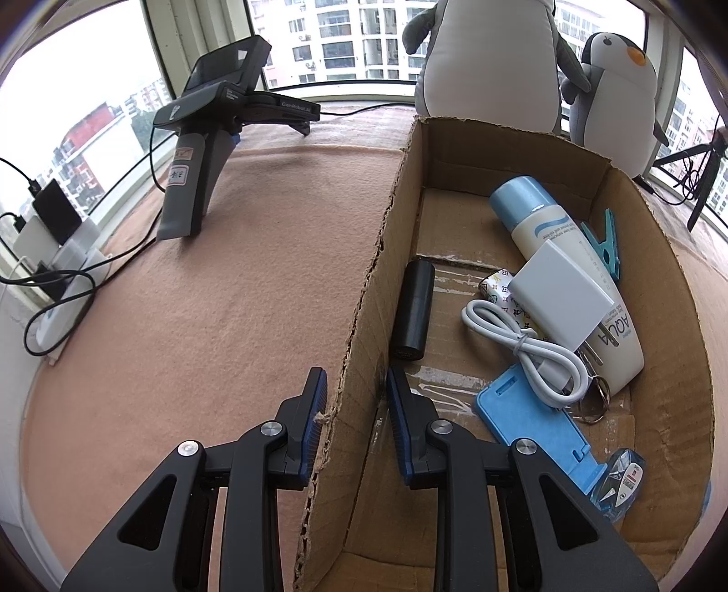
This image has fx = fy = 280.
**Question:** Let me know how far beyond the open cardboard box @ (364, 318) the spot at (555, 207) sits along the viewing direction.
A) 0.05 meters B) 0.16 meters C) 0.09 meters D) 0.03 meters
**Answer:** A)

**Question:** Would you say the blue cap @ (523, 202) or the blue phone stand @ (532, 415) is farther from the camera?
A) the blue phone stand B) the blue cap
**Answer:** B)

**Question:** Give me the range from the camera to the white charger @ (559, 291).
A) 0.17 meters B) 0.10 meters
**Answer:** B)

